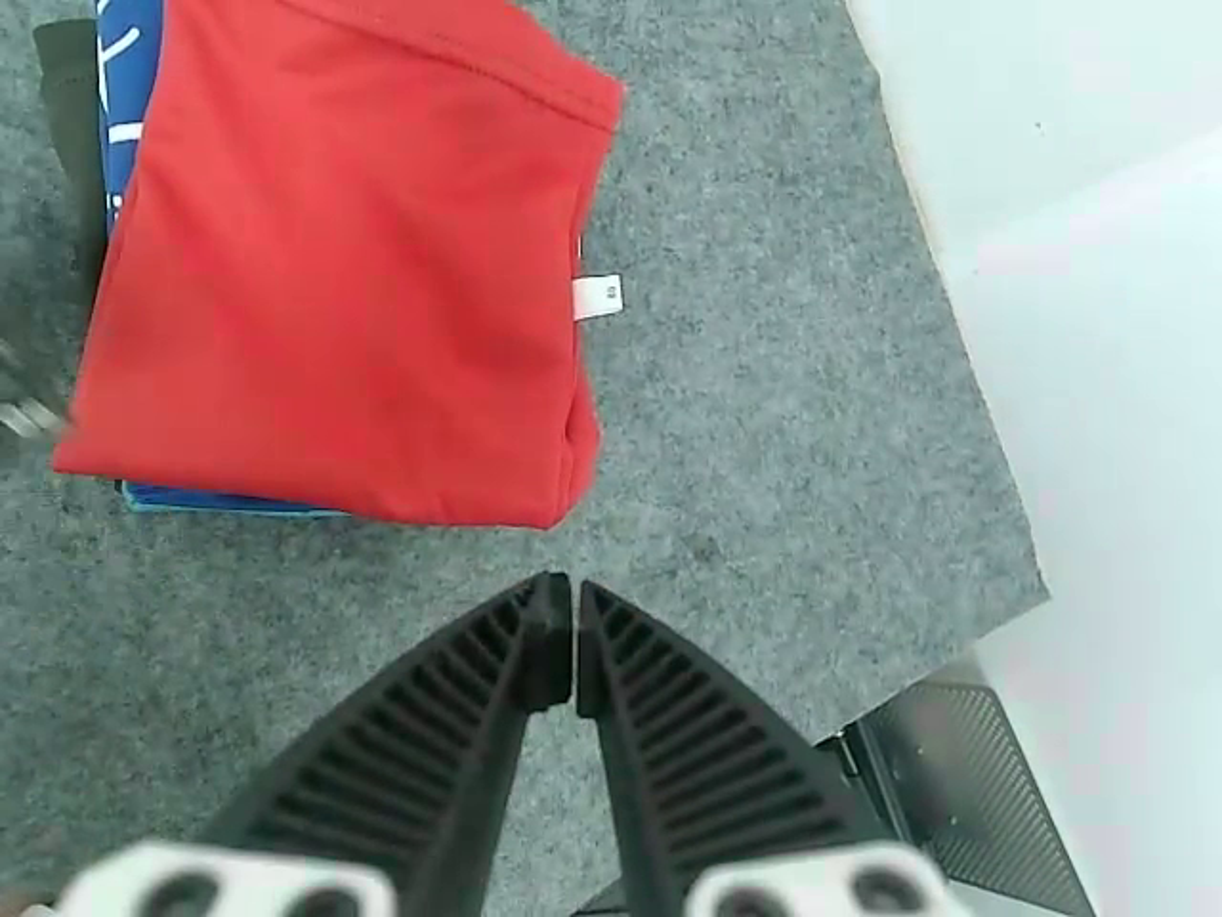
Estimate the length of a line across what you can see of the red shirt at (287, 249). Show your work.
True size ~ 13.9 cm
Edges: (108, 237), (578, 270)
Size in the image = sqrt((578 - 108)**2 + (270 - 237)**2) = 471 px
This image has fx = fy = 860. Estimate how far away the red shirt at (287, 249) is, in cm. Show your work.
Distance from the camera = focal length * true size / size in the image = 860 * 13.9 / 471 = 25.4 cm
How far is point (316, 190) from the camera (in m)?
0.259
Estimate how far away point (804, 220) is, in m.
0.437
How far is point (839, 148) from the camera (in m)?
0.454
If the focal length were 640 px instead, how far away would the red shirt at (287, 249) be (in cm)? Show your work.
Distance from the camera = focal length * true size / size in the image = 640 * 13.9 / 471 = 18.9 cm
